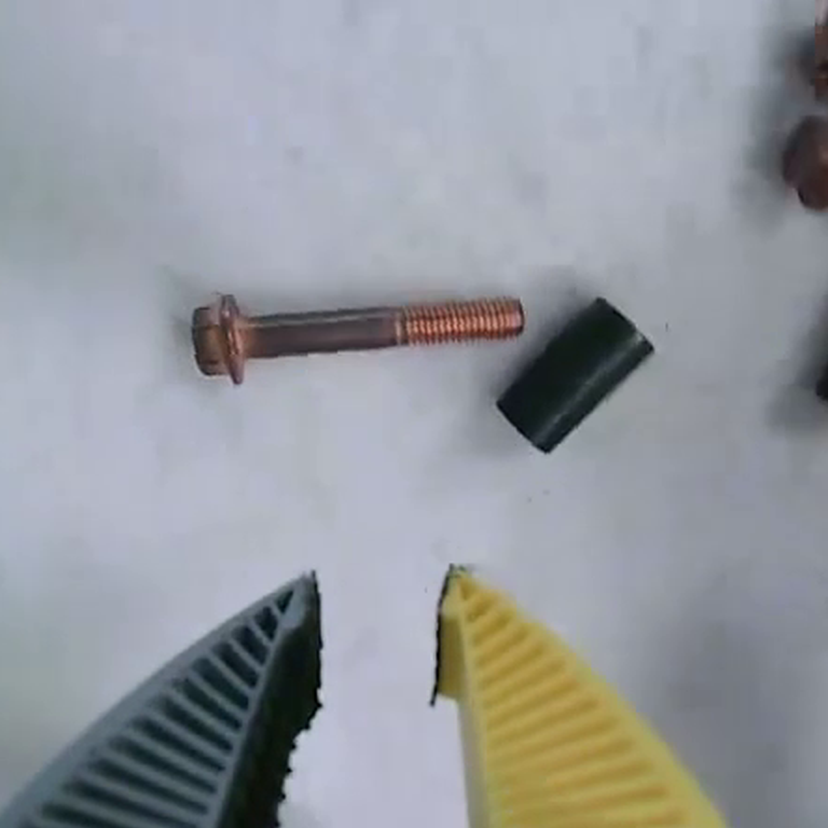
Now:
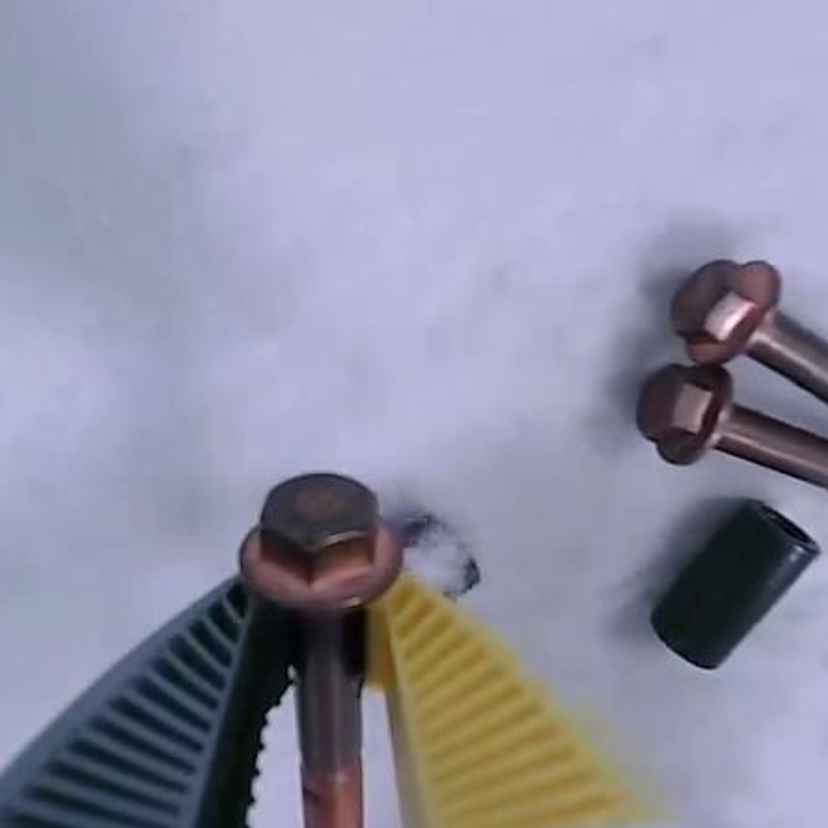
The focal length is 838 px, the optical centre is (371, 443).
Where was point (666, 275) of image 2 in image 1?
[791, 24]
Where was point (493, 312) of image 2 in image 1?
[632, 88]
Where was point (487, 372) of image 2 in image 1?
[631, 150]
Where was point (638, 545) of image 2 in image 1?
[796, 314]
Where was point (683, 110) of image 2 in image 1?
out of view
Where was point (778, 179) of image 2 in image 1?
out of view
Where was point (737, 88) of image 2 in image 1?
out of view
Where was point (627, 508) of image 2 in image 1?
[781, 275]
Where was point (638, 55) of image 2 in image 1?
out of view
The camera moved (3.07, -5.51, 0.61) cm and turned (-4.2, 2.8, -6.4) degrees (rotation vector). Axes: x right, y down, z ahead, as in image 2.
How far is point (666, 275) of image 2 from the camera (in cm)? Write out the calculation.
Match in image 1: (791, 24)
Lens distortion: small
Without the rotation = (791, 24) rotated by (4.2, -2.8, 6.4) degrees = (803, 5)
Disparity in y = 5 - 275 = -270 px
Pixels from centre = 5 - 443 = -438 px
Depth = (focal length × move down - pixels from centre × move ahead) / disparity = (838 × (-5.51) - (-438) × 0.61) / (-270) = (-4617.38 - (-267.18)) / (-270) = -4350.2 / (-270) = 16.1 cm
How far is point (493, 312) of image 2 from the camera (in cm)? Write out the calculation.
Match in image 1: (632, 88)
Lens distortion: small
Without the rotation = (632, 88) rotated by (4.2, -2.8, 6.4) degrees = (637, 49)
Disparity in y = 49 - 312 = -263 px
Pixels from centre = 49 - 443 = -394 px
Depth = (focal length × move down - pixels from centre × move ahead) / disparity = (838 × (-5.51) - (-394) × 0.61) / (-263) = (-4617.38 - (-240.34)) / (-263) = -4377.04 / (-263) = 16.6 cm
